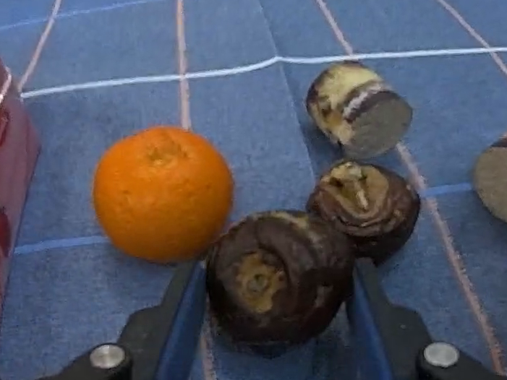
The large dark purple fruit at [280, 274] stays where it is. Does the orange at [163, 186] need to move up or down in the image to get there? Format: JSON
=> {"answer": "down"}
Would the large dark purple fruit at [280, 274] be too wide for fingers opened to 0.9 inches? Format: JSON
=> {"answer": true}
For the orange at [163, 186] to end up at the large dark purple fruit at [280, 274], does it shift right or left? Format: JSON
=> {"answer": "right"}
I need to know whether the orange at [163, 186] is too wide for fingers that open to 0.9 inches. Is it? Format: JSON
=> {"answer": true}
